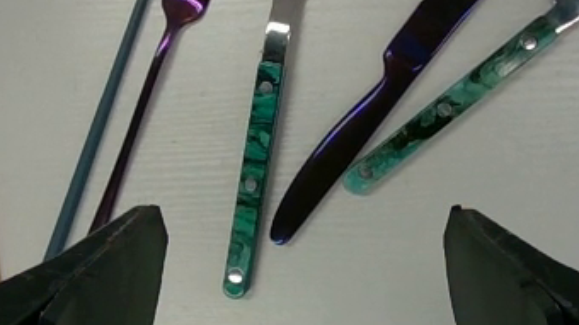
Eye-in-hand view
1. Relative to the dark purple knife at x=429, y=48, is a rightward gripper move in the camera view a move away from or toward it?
Toward
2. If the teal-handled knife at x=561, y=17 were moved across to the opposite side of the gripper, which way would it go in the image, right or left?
Left
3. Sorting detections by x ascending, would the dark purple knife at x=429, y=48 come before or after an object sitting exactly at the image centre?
After
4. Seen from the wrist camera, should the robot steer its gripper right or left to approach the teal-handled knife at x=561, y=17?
Right
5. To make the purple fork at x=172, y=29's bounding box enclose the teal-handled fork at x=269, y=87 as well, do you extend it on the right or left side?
Right
